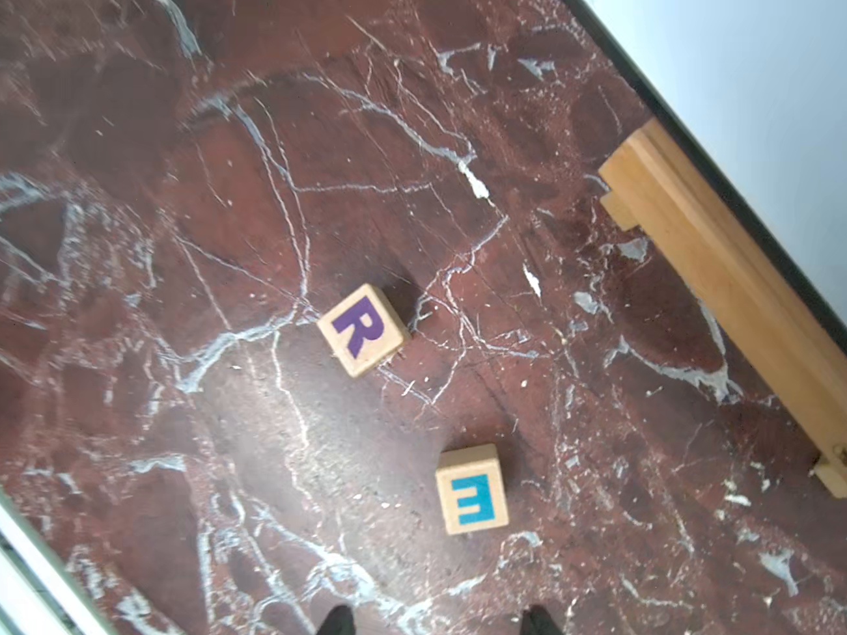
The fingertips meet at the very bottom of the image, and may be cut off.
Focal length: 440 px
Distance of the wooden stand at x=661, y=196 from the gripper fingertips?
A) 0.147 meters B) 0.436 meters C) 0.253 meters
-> A) 0.147 meters
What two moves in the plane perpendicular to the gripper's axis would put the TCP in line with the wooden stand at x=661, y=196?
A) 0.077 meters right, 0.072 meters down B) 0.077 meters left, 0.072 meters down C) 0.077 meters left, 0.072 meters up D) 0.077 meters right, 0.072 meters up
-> D) 0.077 meters right, 0.072 meters up
